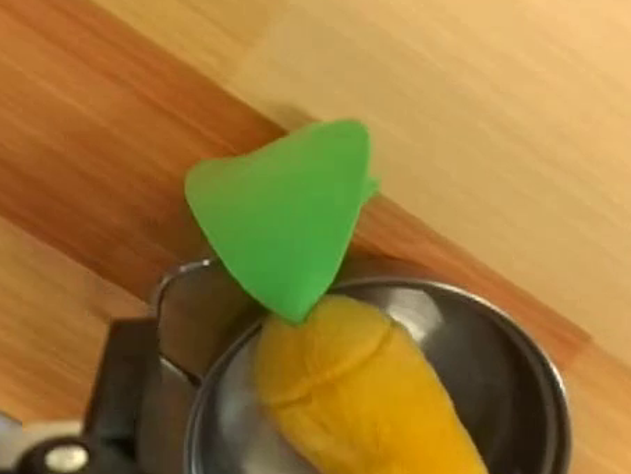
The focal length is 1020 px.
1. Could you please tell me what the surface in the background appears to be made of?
Wood or wood-look planks
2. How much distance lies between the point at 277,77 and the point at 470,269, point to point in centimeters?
roughly 7.9 centimeters
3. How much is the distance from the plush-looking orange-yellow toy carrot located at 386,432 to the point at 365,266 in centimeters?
roughly 5.1 centimeters
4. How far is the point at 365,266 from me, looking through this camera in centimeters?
roughly 28.4 centimeters
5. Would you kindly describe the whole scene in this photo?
A rounded, orange-yellow object with a soft look rests in a shiny metal bowl. A bright green, roughly cone-shaped piece points down toward it, and a black part with a round metal fastener is visible at the lower left. Behind them is a surface with light and reddish-brown wood tones.
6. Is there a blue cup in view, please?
No, there isn't.
